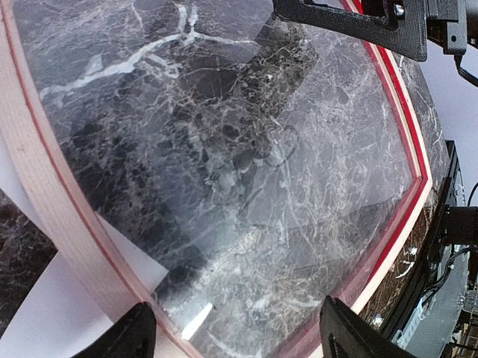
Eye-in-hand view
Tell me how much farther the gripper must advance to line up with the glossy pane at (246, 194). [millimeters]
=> 69
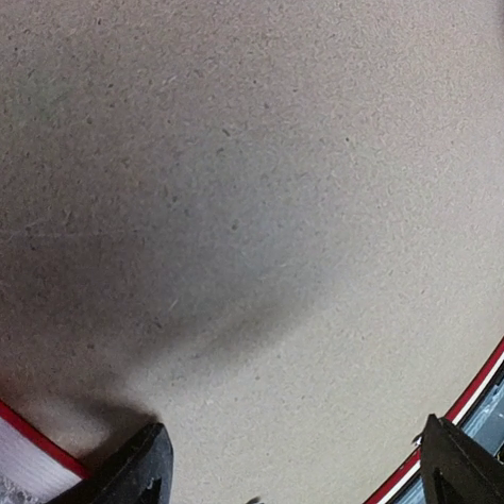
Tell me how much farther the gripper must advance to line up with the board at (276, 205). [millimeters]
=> 31
